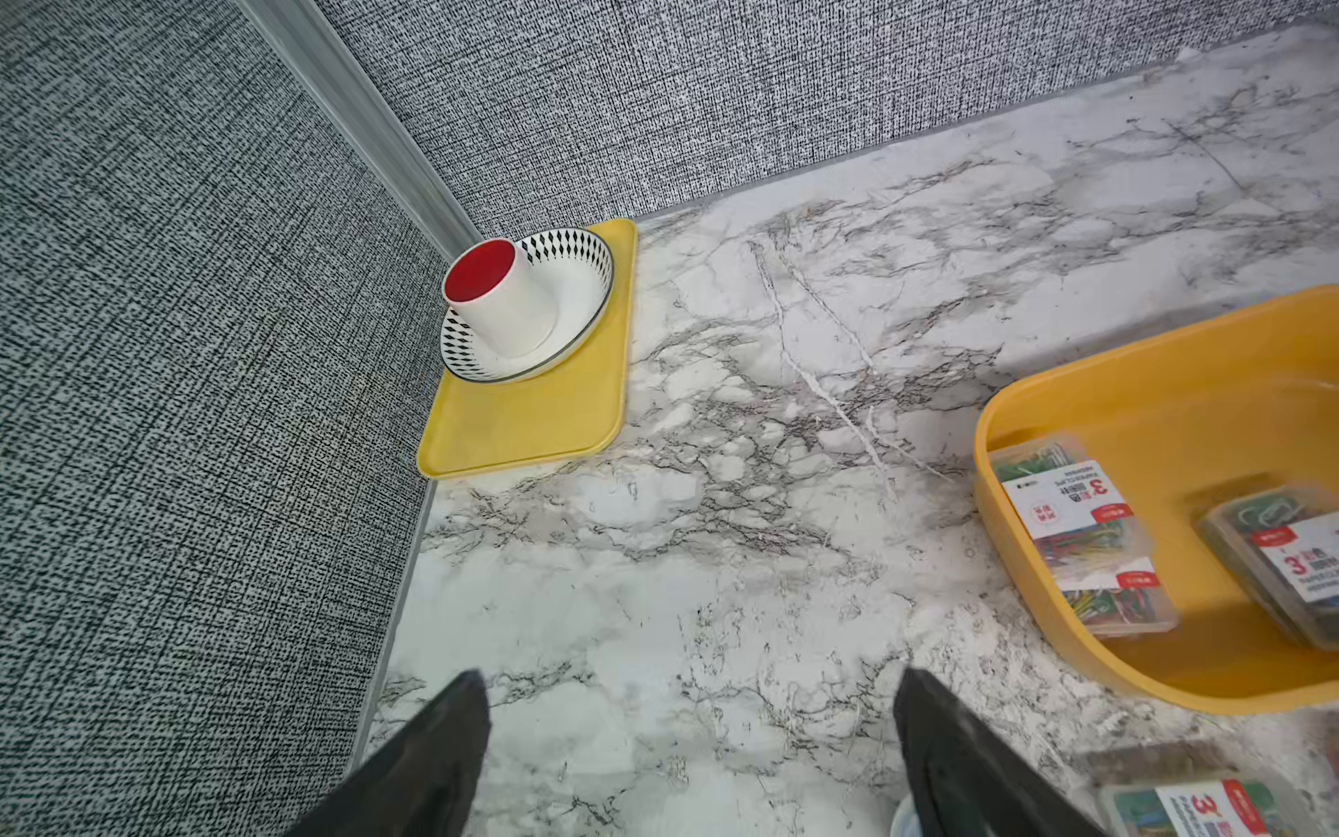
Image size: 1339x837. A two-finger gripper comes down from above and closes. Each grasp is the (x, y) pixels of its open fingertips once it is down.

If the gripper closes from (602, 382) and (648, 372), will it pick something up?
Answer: Yes

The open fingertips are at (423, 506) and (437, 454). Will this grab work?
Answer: No

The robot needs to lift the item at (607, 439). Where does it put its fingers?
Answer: [[504, 492], [513, 439]]

